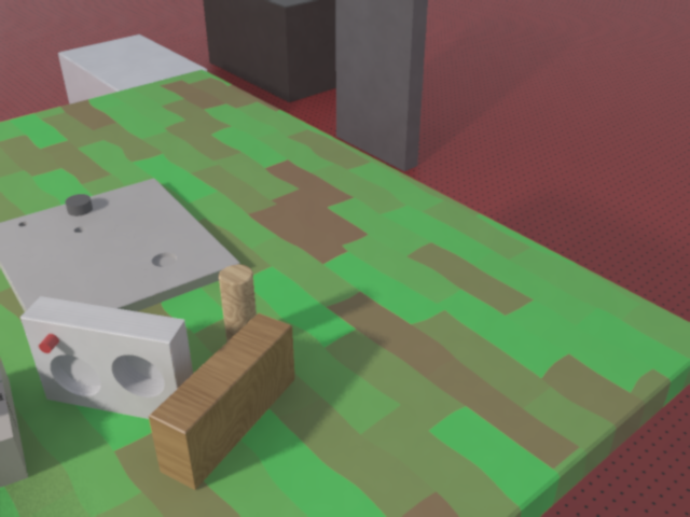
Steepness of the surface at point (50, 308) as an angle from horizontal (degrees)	0
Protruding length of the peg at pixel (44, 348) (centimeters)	0.9
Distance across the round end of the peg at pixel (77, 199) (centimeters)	2.2
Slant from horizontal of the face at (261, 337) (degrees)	0
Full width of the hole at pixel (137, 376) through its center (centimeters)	3.5
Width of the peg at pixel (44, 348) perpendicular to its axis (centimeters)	0.8
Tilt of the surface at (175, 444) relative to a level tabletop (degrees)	90
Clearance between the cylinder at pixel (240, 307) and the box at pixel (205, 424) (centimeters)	1.6
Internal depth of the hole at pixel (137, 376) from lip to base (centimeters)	1.6
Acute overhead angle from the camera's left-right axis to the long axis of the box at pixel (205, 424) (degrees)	60
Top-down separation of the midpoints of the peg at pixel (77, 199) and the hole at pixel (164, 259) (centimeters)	12.2
